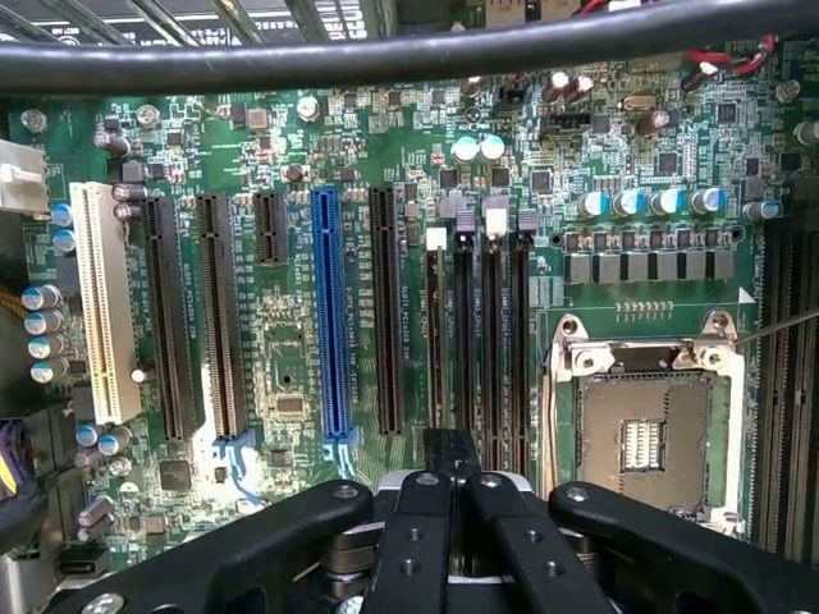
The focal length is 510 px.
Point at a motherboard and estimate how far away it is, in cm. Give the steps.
Location: (288, 282)
Endpoints: (30, 345), (761, 290)
Size in pixels = sqrt((761 - 30)**2 + (345 - 290)**2) = 733 px
Physical size ~ 27.2 cm
Distance = focal length * physical size / size in pixels = 510 * 27.2 / 733 = 18.9 cm
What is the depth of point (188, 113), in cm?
18.2
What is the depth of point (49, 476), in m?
0.179
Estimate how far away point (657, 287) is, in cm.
18.7
